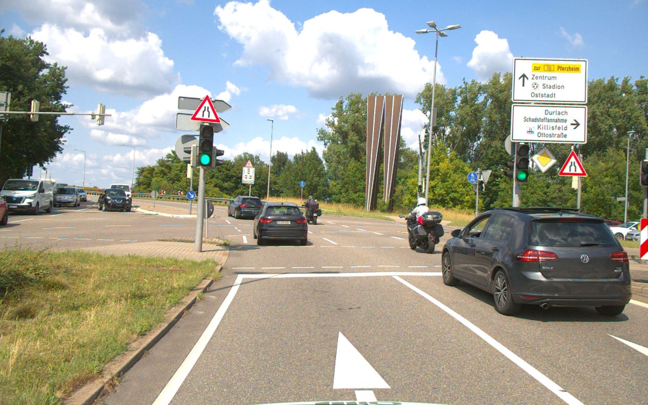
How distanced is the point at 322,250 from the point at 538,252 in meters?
10.6

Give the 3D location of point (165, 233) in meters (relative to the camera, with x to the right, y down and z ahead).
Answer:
(-6.59, 1.30, 21.89)

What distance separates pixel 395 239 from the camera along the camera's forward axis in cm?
2260

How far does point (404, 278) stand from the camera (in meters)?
11.0

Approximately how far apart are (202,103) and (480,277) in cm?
978

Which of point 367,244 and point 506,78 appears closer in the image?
point 506,78

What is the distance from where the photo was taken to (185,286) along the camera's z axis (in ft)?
29.8

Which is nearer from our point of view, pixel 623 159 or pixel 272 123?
pixel 272 123

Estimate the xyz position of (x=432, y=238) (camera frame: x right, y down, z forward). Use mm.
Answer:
(3149, 1146, 16646)

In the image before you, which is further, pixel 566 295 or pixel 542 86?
pixel 542 86

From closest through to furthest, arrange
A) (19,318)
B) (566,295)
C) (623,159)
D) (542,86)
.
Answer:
(19,318) < (566,295) < (542,86) < (623,159)

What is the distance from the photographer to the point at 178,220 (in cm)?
3103

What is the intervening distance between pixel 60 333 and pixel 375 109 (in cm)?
5417

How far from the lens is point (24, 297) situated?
7174 millimetres

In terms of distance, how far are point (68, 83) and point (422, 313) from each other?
48715 millimetres

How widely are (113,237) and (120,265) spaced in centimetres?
896

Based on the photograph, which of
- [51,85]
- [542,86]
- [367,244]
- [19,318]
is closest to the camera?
[19,318]

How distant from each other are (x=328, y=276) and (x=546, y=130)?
9.14 metres

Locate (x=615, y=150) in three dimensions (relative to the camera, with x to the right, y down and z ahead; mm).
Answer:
(40858, -6672, 77773)

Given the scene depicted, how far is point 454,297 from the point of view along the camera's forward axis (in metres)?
8.95

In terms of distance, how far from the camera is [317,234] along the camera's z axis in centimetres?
2501

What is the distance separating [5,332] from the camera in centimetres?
544

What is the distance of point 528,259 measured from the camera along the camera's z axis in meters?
7.22
